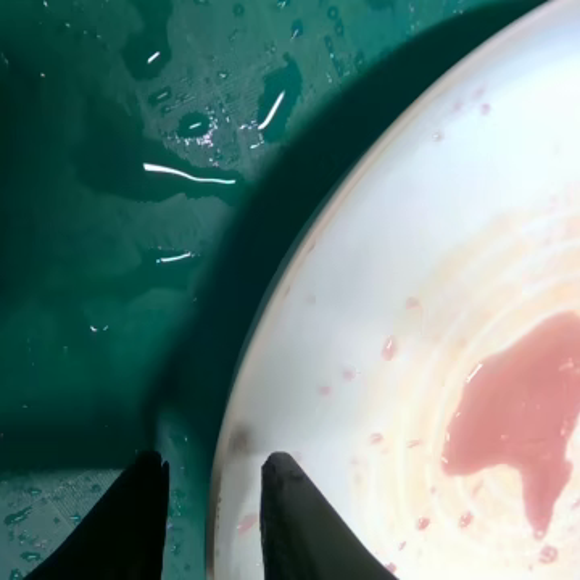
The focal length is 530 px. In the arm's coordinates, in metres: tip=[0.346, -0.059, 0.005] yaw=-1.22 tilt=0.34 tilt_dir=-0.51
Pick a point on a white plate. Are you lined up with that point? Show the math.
White plate: pixel (543, 169)
Where the gripper would land: (197, 450)
Offset right in the picture: about 0.076 m
Offset up in the picture: about 0.055 m
Picture right, in the arm's axes = (cos(yaw), sin(yaw)) = (cos(-1.22), sin(-1.22)) = (0.344, -0.939)
Picture up, in the arm's axes = (-sin(yaw), cos(yaw)) = (0.939, 0.344)
Move = offset right * picture right + offset up * picture up = 0.076 * (0.344, -0.939) + 0.055 * (0.939, 0.344) = (0.078, -0.052) m
Target = tip + move = (0.346, -0.059) + (0.078, -0.052) = (0.424, -0.111) m
Distance to move = sqrt(0.078^2 + (-0.052)^2) = 0.094 m
Lined up (within 0.02 m)? 0.094 >= 0.02, so no
